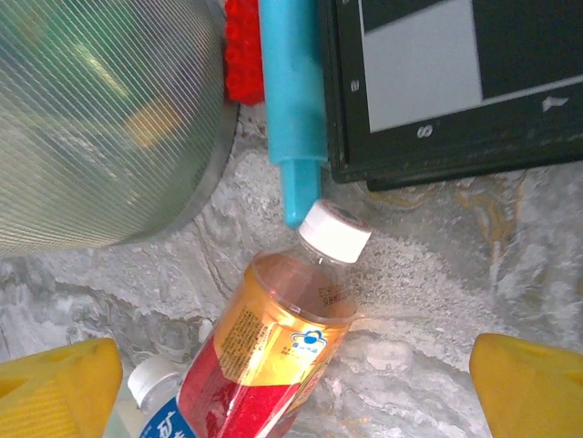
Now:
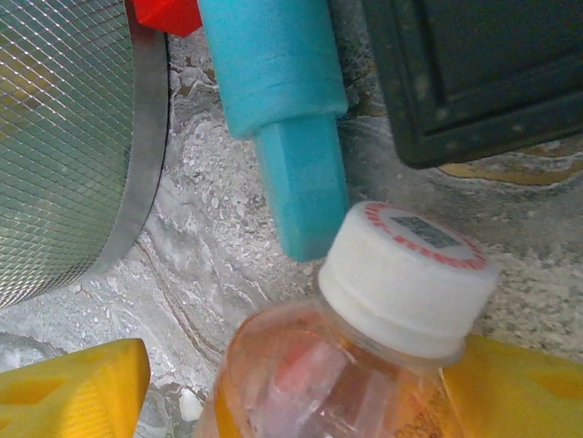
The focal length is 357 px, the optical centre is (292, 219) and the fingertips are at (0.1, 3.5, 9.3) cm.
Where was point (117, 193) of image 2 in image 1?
[191, 188]
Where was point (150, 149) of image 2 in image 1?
[217, 164]
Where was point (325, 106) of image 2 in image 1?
[315, 157]
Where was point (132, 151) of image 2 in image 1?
[208, 163]
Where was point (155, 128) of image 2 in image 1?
[222, 152]
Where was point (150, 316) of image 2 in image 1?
[191, 269]
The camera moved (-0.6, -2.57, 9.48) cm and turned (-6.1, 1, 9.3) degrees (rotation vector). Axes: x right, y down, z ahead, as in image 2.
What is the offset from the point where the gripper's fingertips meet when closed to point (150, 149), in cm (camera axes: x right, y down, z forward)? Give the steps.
In image 1: (217, 164)
Lens distortion: small
Without the rotation = (217, 164) rotated by (6.1, -1, -9.3) degrees = (198, 138)
Disparity in x = 198 - 150 = 48 px
Pixels from centre = 198 - 292 = -94 px
Depth = (focal length * move right - pixels from centre * move ahead) / disparity = (357 * (-0.6) - (-94) * 9.48) / 48 = (-214.2 - (-891.12)) / 48 = 676.92 / 48 = 14.1 cm
Right of the camera = (x - centre x) * depth / focal length = (150 - 292) * 14.1 / 357 = -5.6 cm
Down from the camera = (y - centre y) * depth / focal length = (149 - 219) * 14.1 / 357 = -2.8 cm
Offset = (right, down, depth) - fingertips = (-5.6, -2.8, 14.1) - (0.1, 3.5, 9.3) = (-5.7, -6.3, 4.8) cm
Between the fingers? no
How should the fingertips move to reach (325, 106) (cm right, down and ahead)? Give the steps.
In image 1: (315, 157)
Lens distortion: small
Without the rotation = (315, 157) rotated by (6.1, -1, -9.3) degrees = (296, 115)
Disparity in x = 296 - 325 = -29 px
Pixels from centre = 296 - 292 = 4 px
Depth = (focal length * move right - pixels from centre * move ahead) / disparity = (357 * (-0.6) - 4 * 9.48) / (-29) = (-214.2 - 37.92) / (-29) = -252.12 / (-29) = 8.7 cm
Right of the camera = (x - centre x) * depth / focal length = (325 - 292) * 8.7 / 357 = 0.8 cm
Down from the camera = (y - centre y) * depth / focal length = (106 - 219) * 8.7 / 357 = -2.8 cm
Offset = (right, down, depth) - fingertips = (0.8, -2.8, 8.7) - (0.1, 3.5, 9.3) = (0.7, -6.3, -0.6) cm
Between the fingers? no
